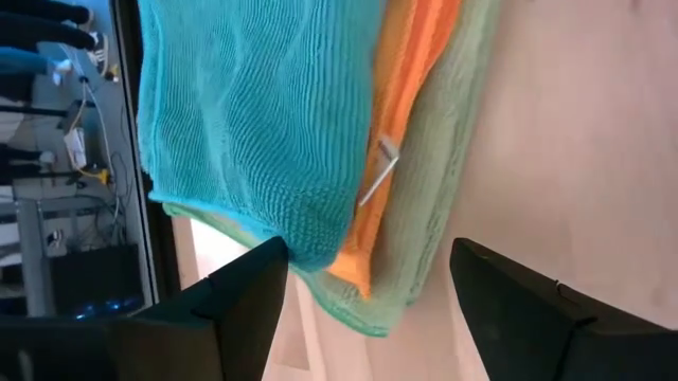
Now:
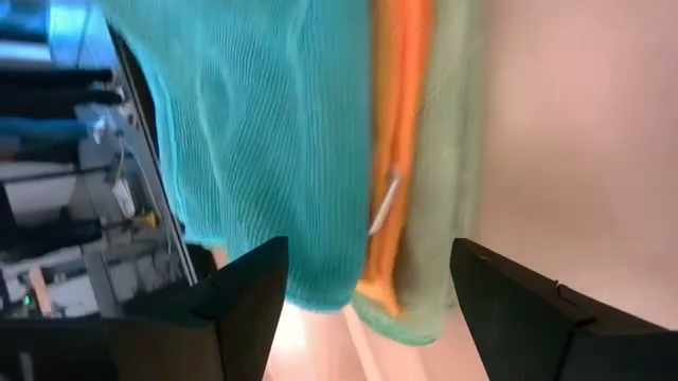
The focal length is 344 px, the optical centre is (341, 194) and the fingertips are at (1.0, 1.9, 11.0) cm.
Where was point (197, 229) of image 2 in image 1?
[167, 185]
